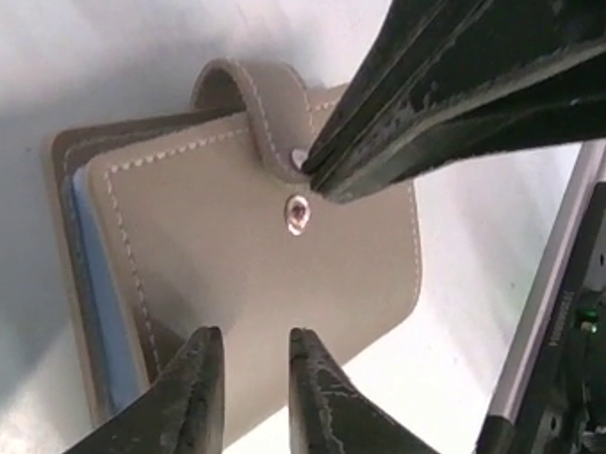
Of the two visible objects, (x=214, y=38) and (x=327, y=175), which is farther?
(x=214, y=38)

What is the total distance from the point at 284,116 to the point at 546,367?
235mm

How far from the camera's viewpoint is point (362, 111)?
14.1 centimetres

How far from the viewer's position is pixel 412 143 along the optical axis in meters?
0.143

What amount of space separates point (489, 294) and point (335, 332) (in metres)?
0.149

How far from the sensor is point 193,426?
95 mm

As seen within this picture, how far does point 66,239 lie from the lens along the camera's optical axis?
0.153 metres

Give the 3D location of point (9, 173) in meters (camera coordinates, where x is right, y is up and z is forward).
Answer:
(-0.056, 0.010, 0.144)

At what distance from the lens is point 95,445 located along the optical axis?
0.283 ft

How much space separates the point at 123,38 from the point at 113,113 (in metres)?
0.017

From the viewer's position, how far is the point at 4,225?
0.143 m

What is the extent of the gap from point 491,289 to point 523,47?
22.7cm

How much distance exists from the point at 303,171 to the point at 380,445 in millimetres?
83

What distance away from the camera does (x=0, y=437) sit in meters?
0.141

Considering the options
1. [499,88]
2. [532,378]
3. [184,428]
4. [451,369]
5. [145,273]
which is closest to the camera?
[184,428]

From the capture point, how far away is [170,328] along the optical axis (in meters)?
0.146

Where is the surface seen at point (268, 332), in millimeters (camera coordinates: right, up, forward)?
(-8, -24, 170)

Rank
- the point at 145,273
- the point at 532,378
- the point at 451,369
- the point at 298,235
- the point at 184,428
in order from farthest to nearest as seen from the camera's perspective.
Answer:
the point at 532,378
the point at 451,369
the point at 298,235
the point at 145,273
the point at 184,428

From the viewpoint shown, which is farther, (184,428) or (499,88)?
(499,88)

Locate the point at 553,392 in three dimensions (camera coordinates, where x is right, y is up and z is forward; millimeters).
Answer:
(113, -75, 351)

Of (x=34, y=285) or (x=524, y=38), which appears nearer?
(x=524, y=38)

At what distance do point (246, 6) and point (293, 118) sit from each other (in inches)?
1.76

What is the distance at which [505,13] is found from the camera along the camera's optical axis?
0.350 feet
